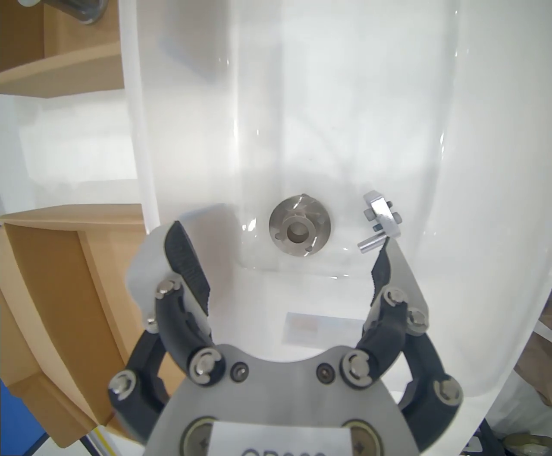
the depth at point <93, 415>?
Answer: about 26 centimeters
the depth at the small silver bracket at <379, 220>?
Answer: about 16 centimeters
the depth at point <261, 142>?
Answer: about 17 centimeters
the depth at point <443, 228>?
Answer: about 17 centimeters
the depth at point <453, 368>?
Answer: about 21 centimeters
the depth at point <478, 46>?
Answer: about 13 centimeters
